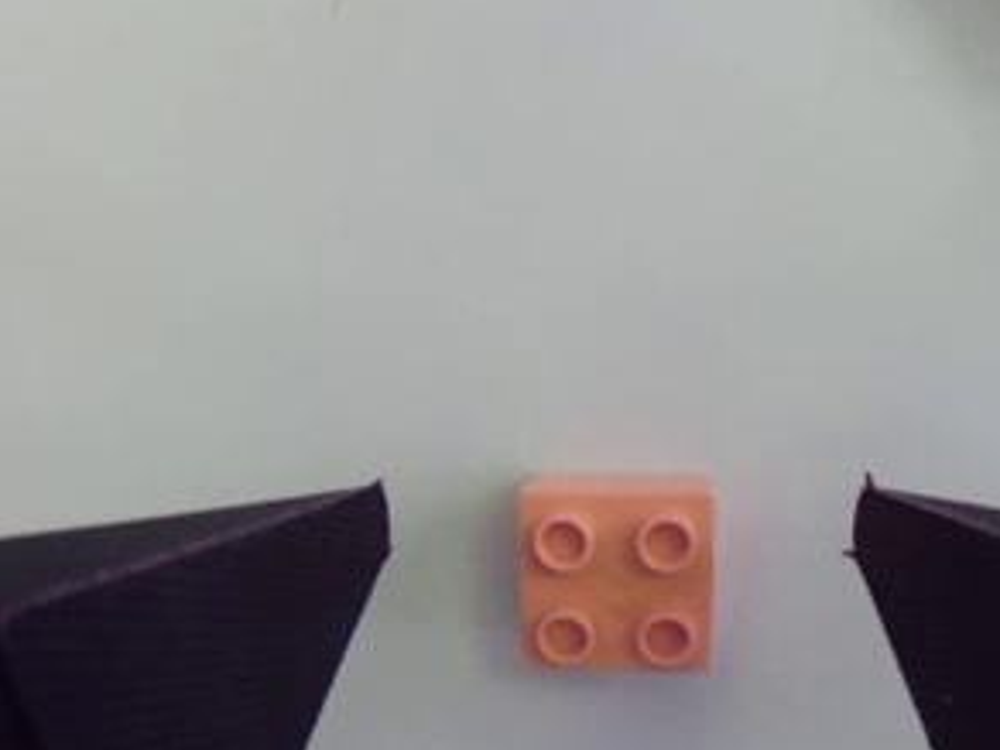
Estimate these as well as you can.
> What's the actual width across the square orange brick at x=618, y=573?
Around 31 mm across.
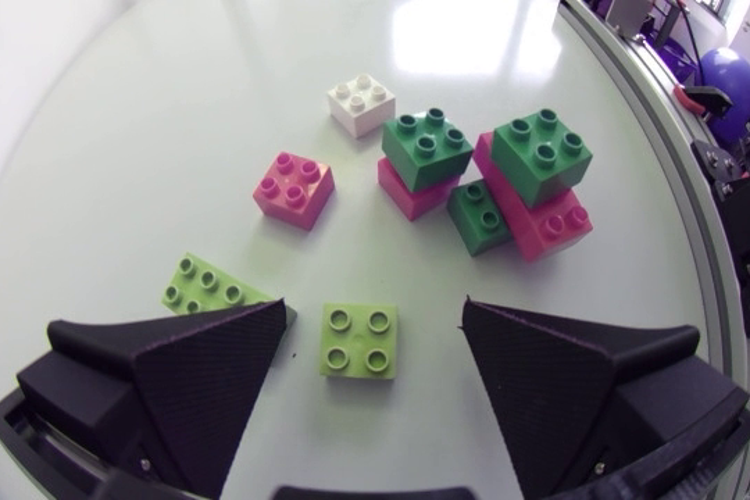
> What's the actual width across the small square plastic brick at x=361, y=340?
Around 30 mm across.
